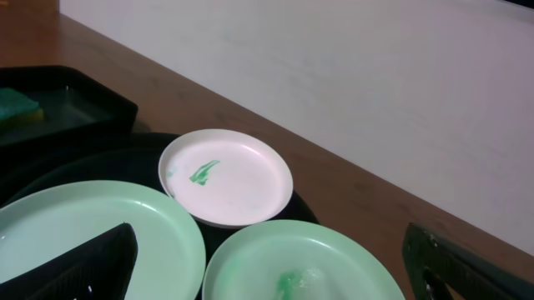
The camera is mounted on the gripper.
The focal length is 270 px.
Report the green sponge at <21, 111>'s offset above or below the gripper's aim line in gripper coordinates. down: 28 mm
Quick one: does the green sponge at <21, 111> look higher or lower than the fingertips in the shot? higher
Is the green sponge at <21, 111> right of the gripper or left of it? left
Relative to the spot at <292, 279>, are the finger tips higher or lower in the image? higher
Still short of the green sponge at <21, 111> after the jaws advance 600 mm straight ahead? no
